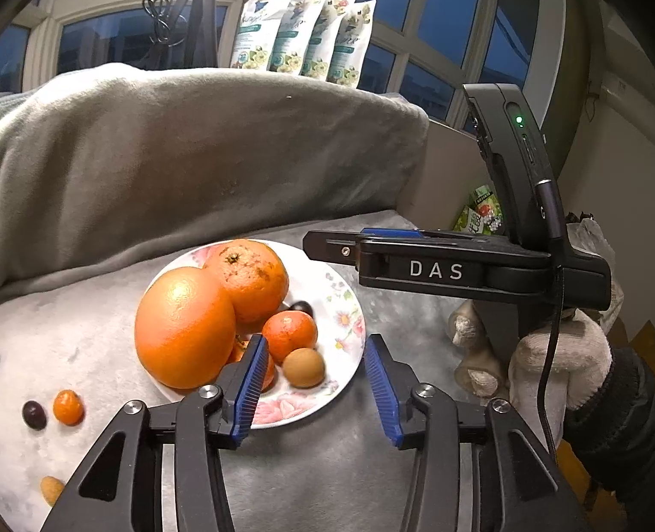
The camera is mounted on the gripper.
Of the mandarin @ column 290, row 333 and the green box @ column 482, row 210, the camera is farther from the green box.
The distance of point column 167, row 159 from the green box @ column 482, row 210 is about 28.8 in.
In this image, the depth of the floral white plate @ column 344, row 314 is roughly 8.5 in.
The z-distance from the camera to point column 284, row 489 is 4.6 in.
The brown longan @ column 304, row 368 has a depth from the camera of 6.0 in.
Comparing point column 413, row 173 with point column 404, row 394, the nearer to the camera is point column 404, row 394.
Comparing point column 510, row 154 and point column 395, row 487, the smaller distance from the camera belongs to point column 510, row 154.
